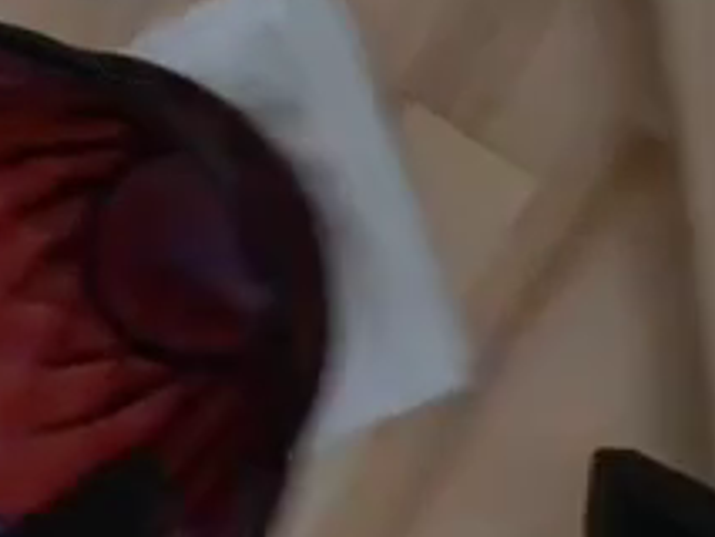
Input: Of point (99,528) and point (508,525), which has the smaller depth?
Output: Point (99,528).
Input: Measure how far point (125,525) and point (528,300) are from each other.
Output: 22.7 cm.
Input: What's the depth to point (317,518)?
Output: 31.9 cm.
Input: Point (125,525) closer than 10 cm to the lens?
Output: Yes.
